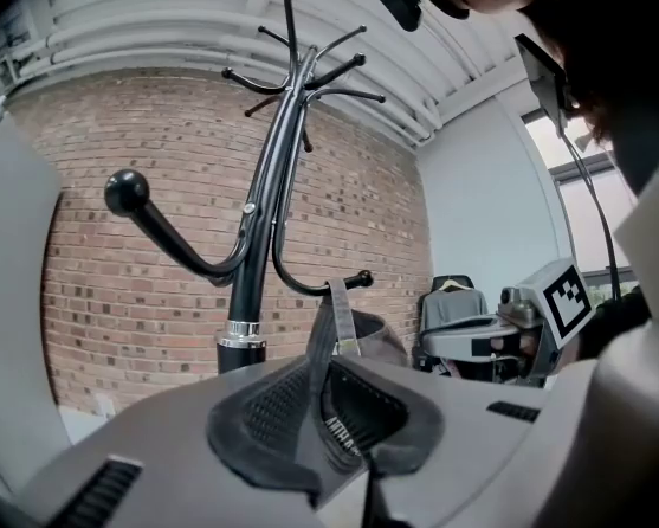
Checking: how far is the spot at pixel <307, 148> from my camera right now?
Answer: The camera is separated from the spot at pixel <307, 148> by 38.5 centimetres.
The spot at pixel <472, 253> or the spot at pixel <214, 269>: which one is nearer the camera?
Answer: When the spot at pixel <472, 253> and the spot at pixel <214, 269> are compared by distance to the camera, the closer is the spot at pixel <214, 269>.
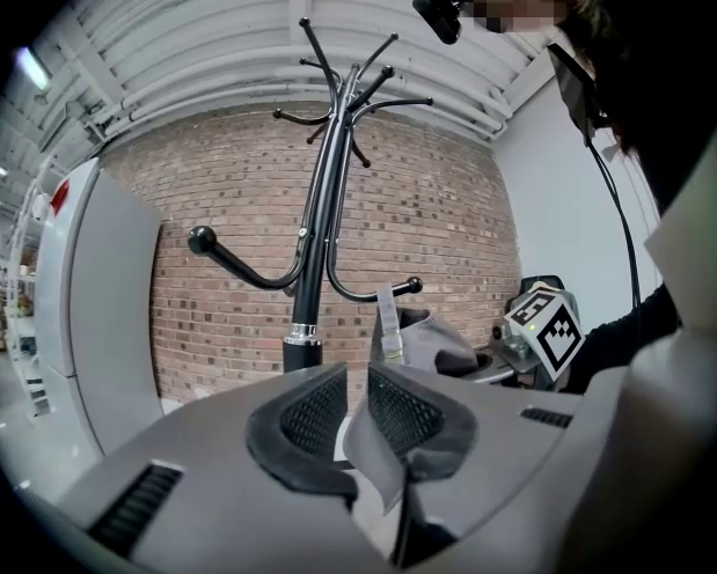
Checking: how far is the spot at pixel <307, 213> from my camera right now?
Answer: The camera is separated from the spot at pixel <307, 213> by 20.8 centimetres.
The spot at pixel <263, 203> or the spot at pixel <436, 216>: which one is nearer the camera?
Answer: When the spot at pixel <263, 203> and the spot at pixel <436, 216> are compared by distance to the camera, the closer is the spot at pixel <263, 203>.
